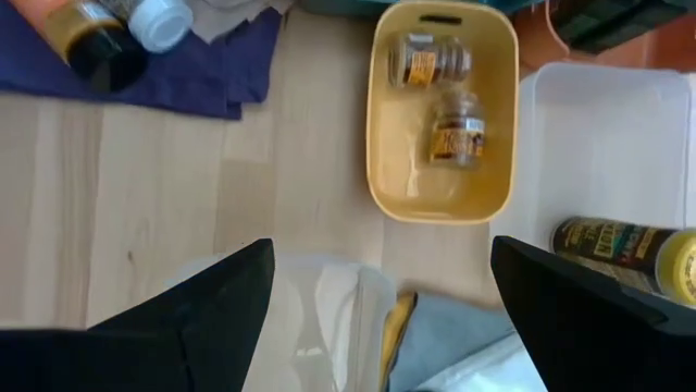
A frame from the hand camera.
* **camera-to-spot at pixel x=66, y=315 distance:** 11.1 inches.
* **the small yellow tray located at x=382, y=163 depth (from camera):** 11.9 inches.
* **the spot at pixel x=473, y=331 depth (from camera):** 11.8 inches.
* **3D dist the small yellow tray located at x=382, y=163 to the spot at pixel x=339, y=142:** 1.6 inches.
